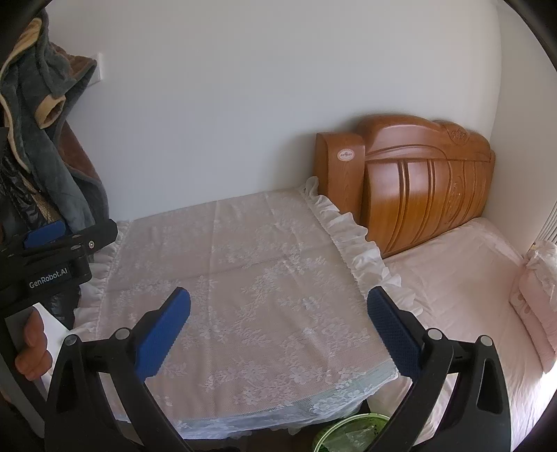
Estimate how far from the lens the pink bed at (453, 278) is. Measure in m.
0.733

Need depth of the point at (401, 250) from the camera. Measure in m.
0.870

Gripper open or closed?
It's open

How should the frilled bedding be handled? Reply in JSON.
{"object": "frilled bedding", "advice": "Grip the fabric gently and lift slowly, without tugging on the ruffles."}

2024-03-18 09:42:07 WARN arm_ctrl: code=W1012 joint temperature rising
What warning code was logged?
W1012

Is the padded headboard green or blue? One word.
Brown

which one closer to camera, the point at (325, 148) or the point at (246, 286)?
point at (246, 286)

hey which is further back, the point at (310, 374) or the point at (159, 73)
point at (159, 73)

